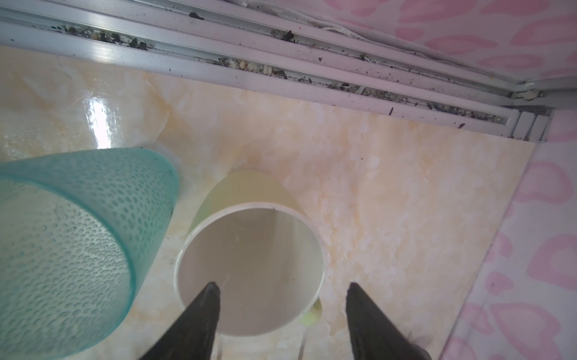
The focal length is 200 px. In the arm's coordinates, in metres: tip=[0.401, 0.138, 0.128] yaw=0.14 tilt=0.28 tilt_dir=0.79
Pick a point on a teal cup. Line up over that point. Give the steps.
Teal cup: at (78, 233)
Where the gripper would land: (252, 197)
Error right in the image ≈ -0.124 m
Error up in the image ≈ 0.002 m
Image right, in the arm's axes = (cos(yaw), sin(yaw)) = (cos(0.14), sin(0.14)) = (0.990, 0.140)
Image up, in the arm's axes = (-sin(yaw), cos(yaw)) = (-0.140, 0.990)
Move = error right × image right + error up × image up = -0.124 × (0.990, 0.140) + 0.002 × (-0.140, 0.990) = (-0.123, -0.015) m
Goal = tip + move = (0.401, 0.138) + (-0.123, -0.015) = (0.278, 0.123) m
Length of the move = √((-0.123)² + (-0.015)²) = 0.124 m
Lined up to begin with (within 0.02 m)? 0.124 ≥ 0.02, so no
